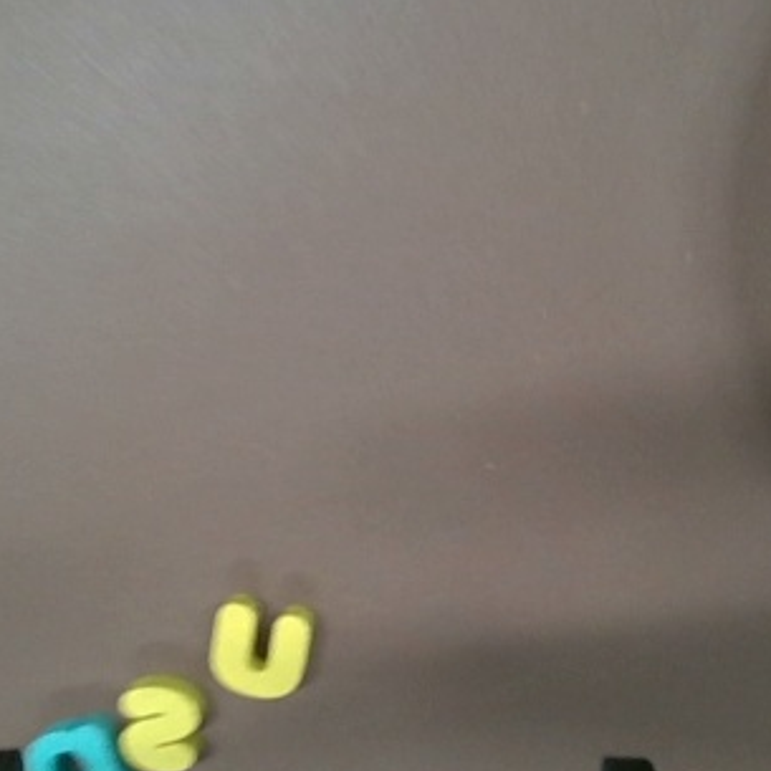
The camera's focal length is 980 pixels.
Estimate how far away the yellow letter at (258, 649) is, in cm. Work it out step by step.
Real span ≈ 2.4 cm
Opposite edges: (213, 641), (308, 658)
Apparent span = sqrt((308 - 213)^2 + (658 - 641)^2) = 97 px
Depth = focal length * real span / apparent span = 980 * 2.4 / 97 = 24.2 cm
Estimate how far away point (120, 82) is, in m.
0.232
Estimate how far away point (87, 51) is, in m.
0.231
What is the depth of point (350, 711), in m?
0.257
